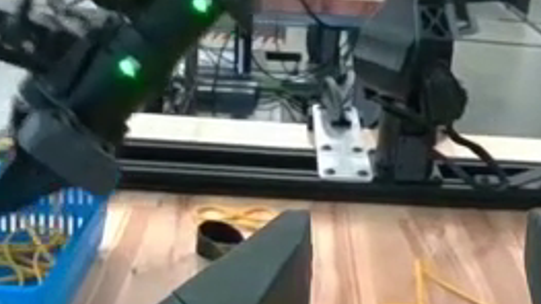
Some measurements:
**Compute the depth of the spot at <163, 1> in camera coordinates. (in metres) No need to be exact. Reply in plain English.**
About 0.42 m.

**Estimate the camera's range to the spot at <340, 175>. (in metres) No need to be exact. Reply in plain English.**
0.61 m, roughly.

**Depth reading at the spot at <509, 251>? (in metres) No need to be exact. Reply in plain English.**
It's 0.54 m away.

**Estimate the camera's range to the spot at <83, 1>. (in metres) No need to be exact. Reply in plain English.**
The spot at <83, 1> sits about 0.43 m away.

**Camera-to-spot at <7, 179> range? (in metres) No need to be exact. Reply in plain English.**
The depth is 0.43 m.

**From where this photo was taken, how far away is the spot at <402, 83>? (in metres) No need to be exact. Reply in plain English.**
The camera is 0.56 m from the spot at <402, 83>.

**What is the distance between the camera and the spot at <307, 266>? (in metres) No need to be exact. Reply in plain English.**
About 0.10 m from the camera.

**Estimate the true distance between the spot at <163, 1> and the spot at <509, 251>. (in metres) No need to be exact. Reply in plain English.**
Somewhere around 0.34 m.

